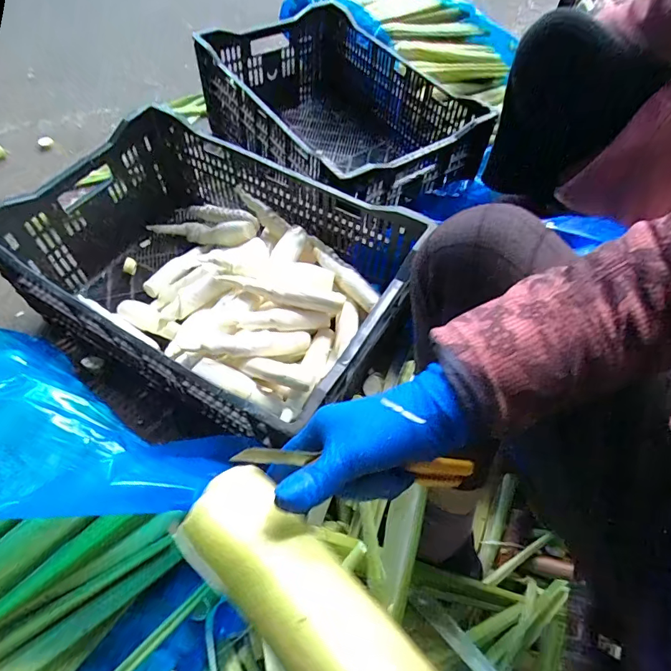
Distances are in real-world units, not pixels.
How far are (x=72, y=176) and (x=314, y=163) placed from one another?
40.8 centimetres

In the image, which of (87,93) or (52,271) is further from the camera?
(87,93)

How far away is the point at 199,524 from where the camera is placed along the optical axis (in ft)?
0.92

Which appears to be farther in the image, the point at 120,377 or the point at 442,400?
the point at 120,377

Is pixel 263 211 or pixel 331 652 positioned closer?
pixel 331 652

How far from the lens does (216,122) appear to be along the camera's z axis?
1090mm

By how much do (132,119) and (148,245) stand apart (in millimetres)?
228

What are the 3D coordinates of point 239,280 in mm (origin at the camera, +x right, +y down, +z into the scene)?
(-153, -87, 712)

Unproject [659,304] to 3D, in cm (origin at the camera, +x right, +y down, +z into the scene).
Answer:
(20.9, -1.9, 29.1)

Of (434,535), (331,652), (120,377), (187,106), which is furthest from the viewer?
(187,106)

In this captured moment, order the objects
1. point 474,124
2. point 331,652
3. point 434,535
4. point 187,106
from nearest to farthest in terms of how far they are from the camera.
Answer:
1. point 331,652
2. point 434,535
3. point 474,124
4. point 187,106

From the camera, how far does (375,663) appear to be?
0.829ft

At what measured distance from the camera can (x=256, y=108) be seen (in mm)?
894

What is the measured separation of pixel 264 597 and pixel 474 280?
29.9 centimetres

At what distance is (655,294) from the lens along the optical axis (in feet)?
0.95

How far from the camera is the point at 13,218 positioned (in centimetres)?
68.5

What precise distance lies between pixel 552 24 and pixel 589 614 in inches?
31.06

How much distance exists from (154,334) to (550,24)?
0.79 meters

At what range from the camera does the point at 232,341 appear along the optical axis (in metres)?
0.67

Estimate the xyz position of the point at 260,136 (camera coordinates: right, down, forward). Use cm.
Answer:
(-15.9, -41.9, 95.2)

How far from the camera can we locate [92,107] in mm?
1217

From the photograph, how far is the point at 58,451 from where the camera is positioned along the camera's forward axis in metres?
0.50

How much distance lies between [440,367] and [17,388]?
52.8 cm
